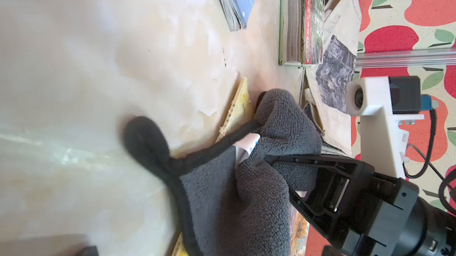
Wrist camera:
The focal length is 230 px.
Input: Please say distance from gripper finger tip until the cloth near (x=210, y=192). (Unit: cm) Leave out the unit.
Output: 6
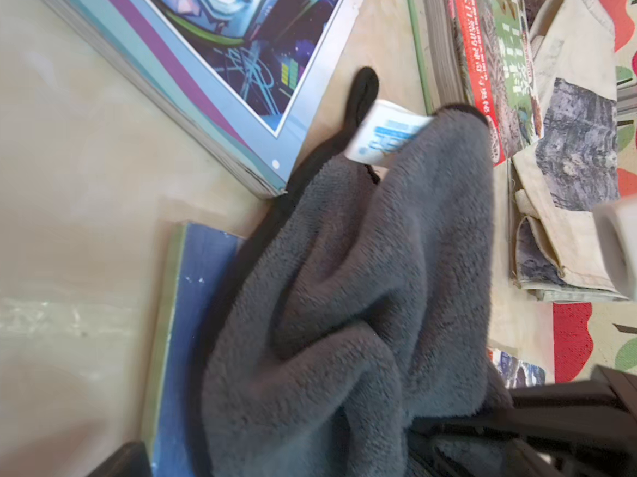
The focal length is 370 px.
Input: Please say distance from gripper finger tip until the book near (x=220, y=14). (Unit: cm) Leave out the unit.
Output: 14
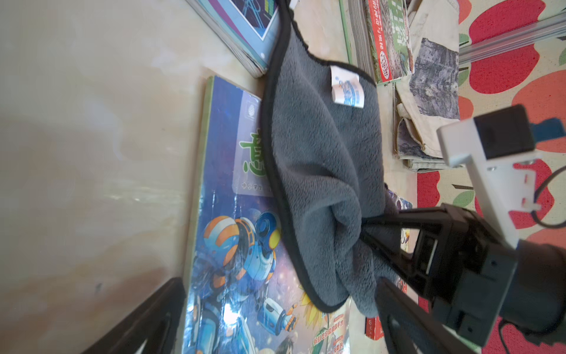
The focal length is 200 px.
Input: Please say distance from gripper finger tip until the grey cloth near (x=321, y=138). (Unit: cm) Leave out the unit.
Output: 10
